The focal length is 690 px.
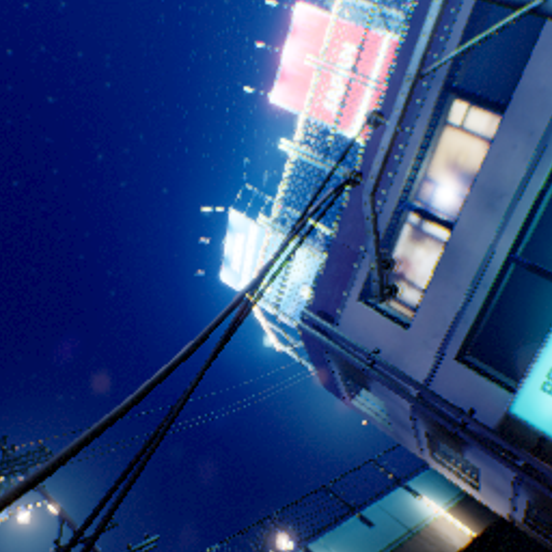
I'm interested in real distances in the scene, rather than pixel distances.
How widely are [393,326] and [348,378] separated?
2.54 m

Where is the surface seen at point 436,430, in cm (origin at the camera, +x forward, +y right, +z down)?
(1738, 405, 400)

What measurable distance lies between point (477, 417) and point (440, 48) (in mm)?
8403

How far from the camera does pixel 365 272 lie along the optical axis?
1822 cm

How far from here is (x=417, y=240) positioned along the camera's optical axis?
17.9 metres

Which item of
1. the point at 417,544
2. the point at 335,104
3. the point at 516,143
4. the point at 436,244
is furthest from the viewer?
the point at 335,104

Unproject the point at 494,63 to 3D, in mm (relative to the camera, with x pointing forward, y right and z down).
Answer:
(16394, 4732, -4459)

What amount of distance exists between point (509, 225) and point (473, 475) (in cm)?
760

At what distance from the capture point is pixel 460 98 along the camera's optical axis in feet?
55.6

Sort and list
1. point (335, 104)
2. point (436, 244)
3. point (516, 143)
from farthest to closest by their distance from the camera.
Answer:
point (335, 104), point (436, 244), point (516, 143)

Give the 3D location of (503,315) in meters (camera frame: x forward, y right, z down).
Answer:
(16.68, 5.31, 1.08)

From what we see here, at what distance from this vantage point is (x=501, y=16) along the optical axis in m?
16.2

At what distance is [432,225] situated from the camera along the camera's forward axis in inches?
693

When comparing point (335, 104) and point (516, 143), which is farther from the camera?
point (335, 104)

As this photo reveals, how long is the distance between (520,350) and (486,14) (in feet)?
24.5

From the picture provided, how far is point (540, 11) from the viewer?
18.6 feet

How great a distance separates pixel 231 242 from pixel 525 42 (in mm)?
10511

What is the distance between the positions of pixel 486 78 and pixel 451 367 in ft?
21.5

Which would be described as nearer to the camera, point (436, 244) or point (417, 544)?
point (436, 244)

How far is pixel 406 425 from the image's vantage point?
19.1 m

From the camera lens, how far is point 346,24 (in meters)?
20.0

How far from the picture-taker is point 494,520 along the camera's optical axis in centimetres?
2117
